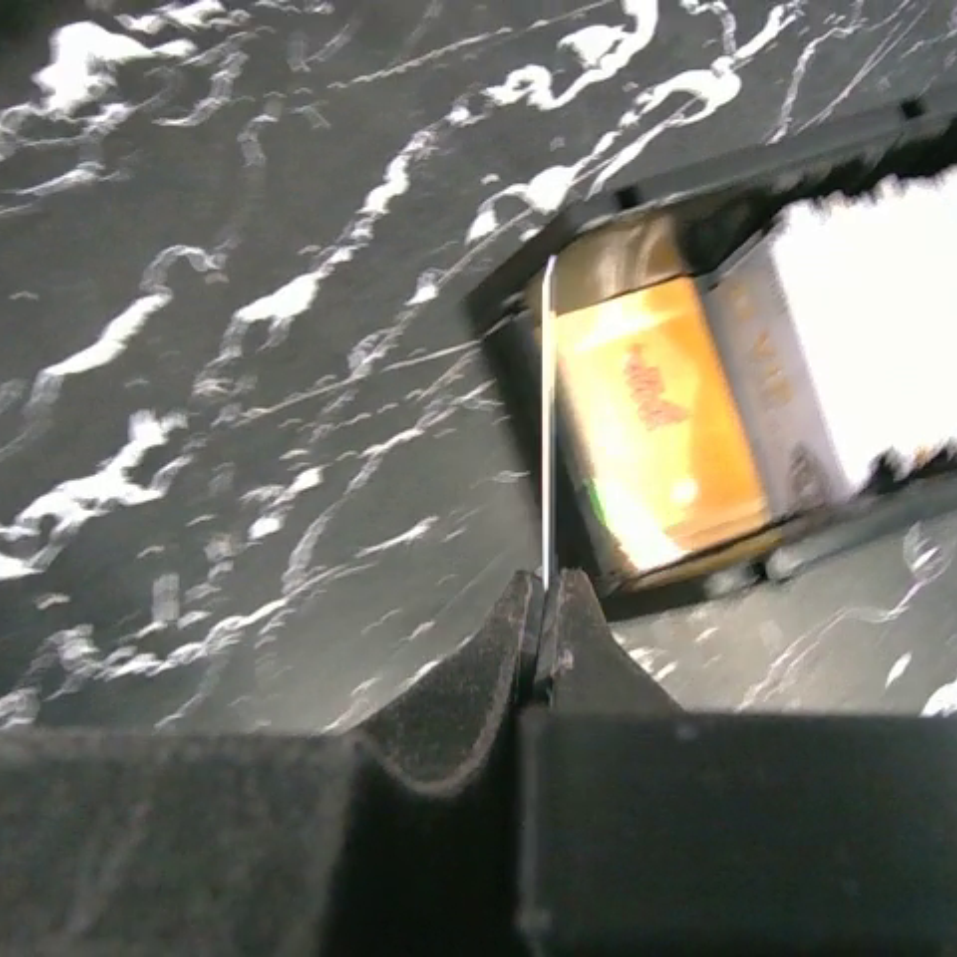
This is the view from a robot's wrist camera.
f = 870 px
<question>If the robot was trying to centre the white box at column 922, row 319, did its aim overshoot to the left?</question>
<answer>yes</answer>
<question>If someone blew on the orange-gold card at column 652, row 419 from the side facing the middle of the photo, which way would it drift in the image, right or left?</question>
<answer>right</answer>
